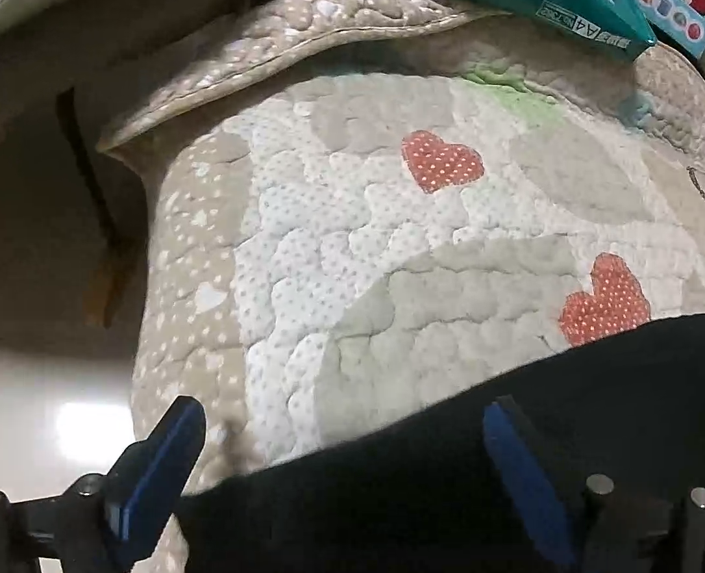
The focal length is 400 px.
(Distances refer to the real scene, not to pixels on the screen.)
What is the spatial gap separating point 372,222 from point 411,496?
109 millimetres

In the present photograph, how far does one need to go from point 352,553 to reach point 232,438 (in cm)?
5.9

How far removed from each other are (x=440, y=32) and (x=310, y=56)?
95 millimetres

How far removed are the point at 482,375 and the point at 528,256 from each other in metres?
0.067

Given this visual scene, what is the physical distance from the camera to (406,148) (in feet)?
0.625

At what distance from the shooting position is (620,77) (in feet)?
0.915

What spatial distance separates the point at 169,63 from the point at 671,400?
32.0cm

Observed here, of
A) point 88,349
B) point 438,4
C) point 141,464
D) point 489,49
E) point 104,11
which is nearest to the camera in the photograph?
point 141,464

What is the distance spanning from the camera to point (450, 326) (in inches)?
6.12

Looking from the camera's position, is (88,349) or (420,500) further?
(88,349)

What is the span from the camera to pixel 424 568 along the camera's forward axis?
0.362 ft

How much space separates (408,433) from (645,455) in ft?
0.398

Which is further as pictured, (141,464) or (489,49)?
(489,49)

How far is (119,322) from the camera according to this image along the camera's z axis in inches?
17.43

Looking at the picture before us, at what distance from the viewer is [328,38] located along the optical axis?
19.4cm

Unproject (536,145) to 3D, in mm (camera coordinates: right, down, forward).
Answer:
(118, -91, 227)

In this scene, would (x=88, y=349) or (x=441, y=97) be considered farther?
(x=88, y=349)

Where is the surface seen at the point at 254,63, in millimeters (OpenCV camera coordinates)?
(-50, -116, 181)

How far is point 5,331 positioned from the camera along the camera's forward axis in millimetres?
395

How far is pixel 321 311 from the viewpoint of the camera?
0.492ft

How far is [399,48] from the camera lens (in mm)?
224

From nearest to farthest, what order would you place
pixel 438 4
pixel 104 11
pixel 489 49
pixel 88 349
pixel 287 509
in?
pixel 287 509 < pixel 104 11 < pixel 438 4 < pixel 489 49 < pixel 88 349

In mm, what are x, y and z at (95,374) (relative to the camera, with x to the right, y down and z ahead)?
(-319, 109, 416)
